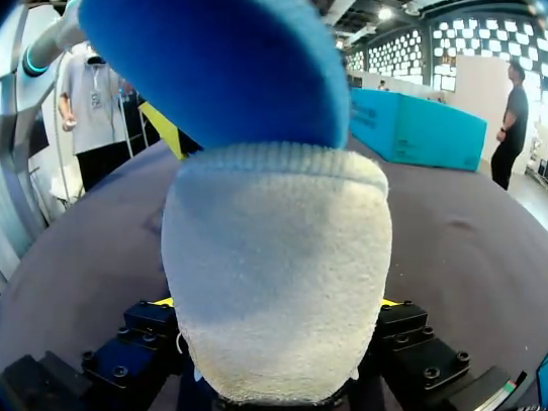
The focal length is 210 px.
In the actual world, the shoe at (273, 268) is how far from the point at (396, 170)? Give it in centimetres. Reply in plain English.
My estimate is 36.9 cm.

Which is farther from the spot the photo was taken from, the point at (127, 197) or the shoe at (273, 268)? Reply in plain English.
The point at (127, 197) lies farther out.

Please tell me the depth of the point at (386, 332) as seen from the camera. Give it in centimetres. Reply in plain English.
5.9 cm from the camera.

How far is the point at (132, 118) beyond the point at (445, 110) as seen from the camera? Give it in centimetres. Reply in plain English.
About 198.6 cm.

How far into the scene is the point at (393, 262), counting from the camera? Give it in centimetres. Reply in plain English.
Somewhere near 16.0 cm.

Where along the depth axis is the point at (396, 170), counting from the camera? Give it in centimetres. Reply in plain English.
The point at (396, 170) sits about 33.5 cm away.

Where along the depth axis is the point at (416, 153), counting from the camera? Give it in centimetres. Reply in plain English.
34.7 cm from the camera.

